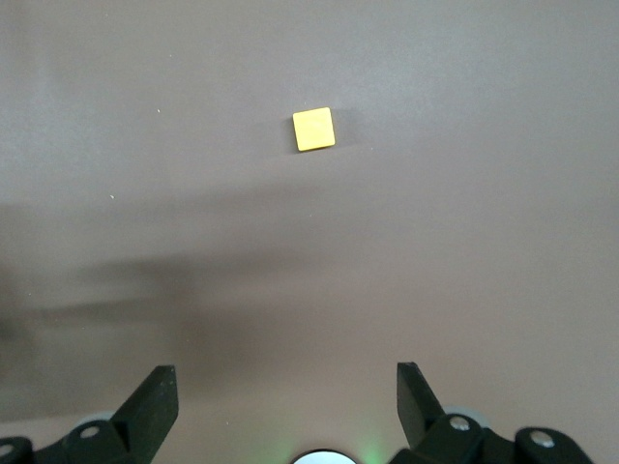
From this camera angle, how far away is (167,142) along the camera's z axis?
21.72 inches

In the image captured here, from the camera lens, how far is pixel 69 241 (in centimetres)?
59.3

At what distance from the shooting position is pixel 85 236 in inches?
23.27

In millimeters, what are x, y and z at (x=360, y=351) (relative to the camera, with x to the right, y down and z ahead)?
(82, 200, 633)

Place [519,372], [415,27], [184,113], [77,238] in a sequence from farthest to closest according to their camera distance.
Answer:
[519,372] > [77,238] > [184,113] > [415,27]

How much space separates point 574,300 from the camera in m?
0.60

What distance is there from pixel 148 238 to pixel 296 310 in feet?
0.86

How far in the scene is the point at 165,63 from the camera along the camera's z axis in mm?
524

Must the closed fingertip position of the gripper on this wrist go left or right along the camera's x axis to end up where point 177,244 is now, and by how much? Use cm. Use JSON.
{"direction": "left", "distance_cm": 20.2}

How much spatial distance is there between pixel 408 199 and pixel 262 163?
8.89 inches

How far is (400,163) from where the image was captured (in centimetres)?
55.3

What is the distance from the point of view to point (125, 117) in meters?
0.54

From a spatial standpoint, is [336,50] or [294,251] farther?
[294,251]

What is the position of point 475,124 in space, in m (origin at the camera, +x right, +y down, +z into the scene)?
(0.236, -0.158, 0.537)

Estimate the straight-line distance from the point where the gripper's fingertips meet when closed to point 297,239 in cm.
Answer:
42.5

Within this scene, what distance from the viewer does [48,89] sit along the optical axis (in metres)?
0.54

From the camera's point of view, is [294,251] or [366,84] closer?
[366,84]

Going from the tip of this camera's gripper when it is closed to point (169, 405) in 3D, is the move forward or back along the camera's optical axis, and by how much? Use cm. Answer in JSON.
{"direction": "back", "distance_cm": 2.0}

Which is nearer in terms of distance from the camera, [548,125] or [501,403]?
[548,125]

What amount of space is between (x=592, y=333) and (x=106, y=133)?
83.5cm

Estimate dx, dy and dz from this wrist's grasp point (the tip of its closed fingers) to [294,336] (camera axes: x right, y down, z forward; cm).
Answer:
(-1.8, 11.4, 46.5)

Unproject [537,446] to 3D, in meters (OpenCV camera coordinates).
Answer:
(0.056, 0.053, 0.092)

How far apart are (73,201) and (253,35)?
37.2 centimetres

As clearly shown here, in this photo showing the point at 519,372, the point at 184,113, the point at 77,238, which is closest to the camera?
the point at 184,113

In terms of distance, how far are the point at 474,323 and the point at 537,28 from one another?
44.4 centimetres

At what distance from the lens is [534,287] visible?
59.8 cm

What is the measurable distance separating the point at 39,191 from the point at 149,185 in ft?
0.57
